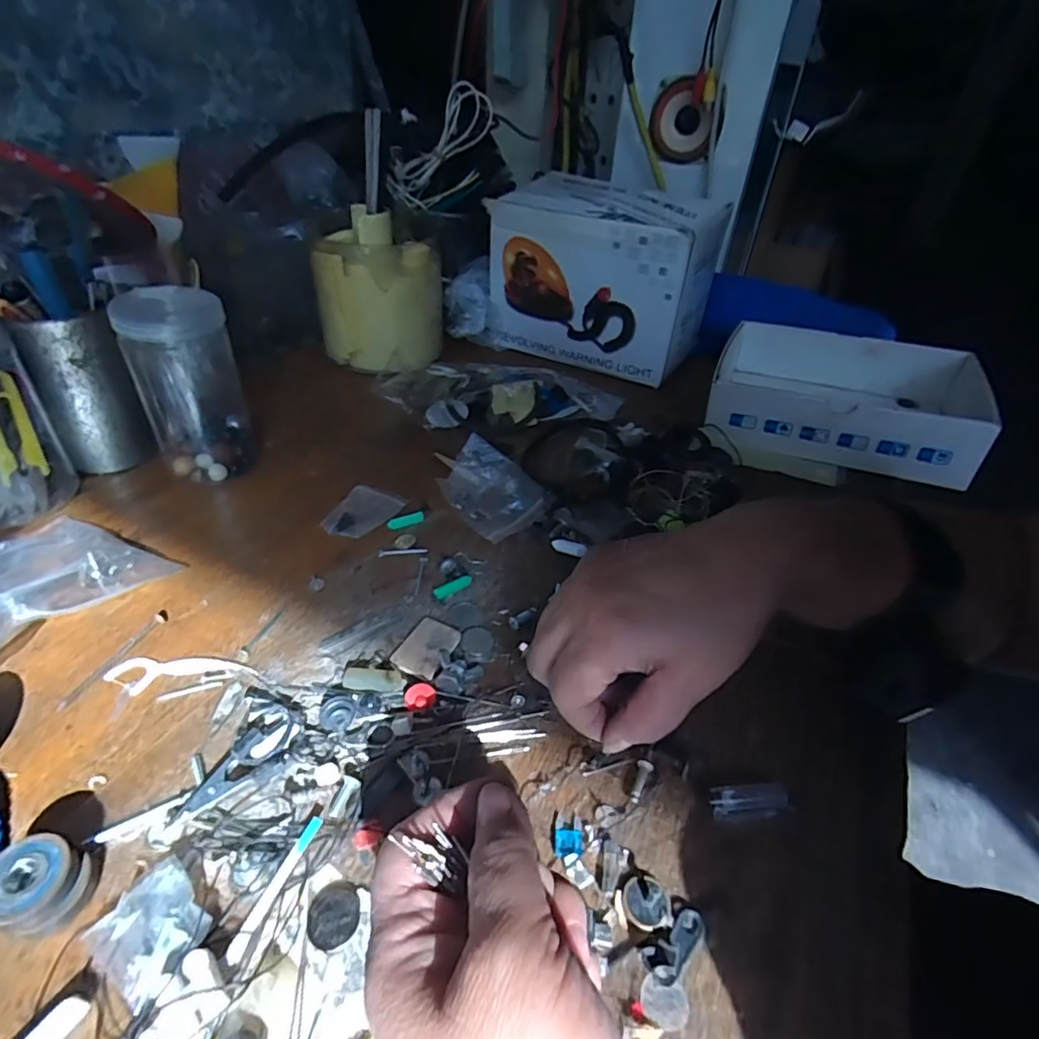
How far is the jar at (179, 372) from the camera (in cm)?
40.1
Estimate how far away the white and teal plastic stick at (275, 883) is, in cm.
22.1
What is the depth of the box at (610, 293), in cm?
59.3
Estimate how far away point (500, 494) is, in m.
0.40
